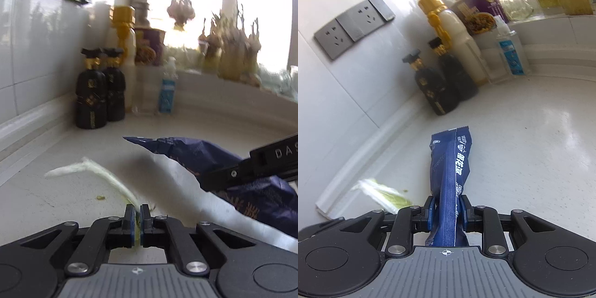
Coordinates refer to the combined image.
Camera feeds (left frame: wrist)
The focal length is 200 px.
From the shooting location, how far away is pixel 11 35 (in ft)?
0.61

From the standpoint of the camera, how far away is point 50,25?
24.9 cm

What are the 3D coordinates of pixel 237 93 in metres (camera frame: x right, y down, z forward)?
(0.218, -0.140, 0.449)

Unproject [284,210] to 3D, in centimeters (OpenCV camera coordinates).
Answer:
(11.8, 5.0, 13.8)

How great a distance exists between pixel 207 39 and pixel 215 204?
1.416 feet

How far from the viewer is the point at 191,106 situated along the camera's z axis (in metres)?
0.48

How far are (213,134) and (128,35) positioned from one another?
0.28 meters

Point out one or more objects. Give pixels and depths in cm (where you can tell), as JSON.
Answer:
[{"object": "clear spray bottle", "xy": [166, 92]}, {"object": "pale cabbage leaf", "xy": [95, 169], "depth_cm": 25.3}, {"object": "bag", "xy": [192, 151], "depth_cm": 21.6}, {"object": "white counter", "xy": [30, 211], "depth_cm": 17.4}, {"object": "tiny green scrap", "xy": [100, 196], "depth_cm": 21.0}]

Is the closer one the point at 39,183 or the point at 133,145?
the point at 39,183

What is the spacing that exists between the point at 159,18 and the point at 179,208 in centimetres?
50.4

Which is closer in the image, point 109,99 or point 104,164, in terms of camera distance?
point 104,164

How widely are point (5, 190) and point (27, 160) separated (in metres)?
0.07

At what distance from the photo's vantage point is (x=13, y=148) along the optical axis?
23.0 cm

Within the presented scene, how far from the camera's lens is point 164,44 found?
491 millimetres

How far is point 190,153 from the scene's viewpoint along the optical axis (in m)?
0.22

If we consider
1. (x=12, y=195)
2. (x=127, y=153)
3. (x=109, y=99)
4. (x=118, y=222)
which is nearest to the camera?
(x=118, y=222)

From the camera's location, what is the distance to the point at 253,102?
445 mm

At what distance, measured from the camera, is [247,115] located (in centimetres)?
45.6
